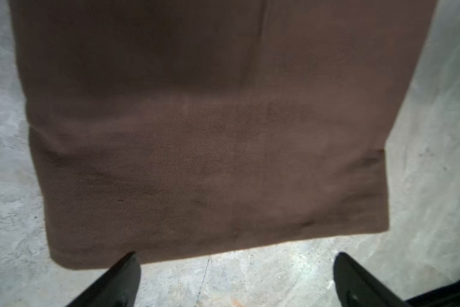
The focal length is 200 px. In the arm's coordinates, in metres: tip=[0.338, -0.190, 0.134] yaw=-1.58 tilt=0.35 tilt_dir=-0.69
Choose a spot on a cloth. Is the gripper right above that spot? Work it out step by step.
Cloth: at (215, 84)
Spot straight below the gripper: (211, 186)
Error right in the image: about 0.005 m
Error up in the image: about 0.082 m
Image right, in the arm's axes = (cos(yaw), sin(yaw)) = (cos(-1.58), sin(-1.58)) = (-0.009, -1.000)
Image up, in the arm's axes = (-sin(yaw), cos(yaw)) = (1.000, -0.009)
Move = error right * image right + error up * image up = 0.005 * (-0.009, -1.000) + 0.082 * (1.000, -0.009) = (0.082, -0.006) m
Goal = tip + move = (0.338, -0.190) + (0.082, -0.006) = (0.420, -0.196) m
Distance to move = sqrt(0.082^2 + (-0.006)^2) = 0.082 m
Lined up (within 0.02 m)? 0.082 >= 0.02, so no
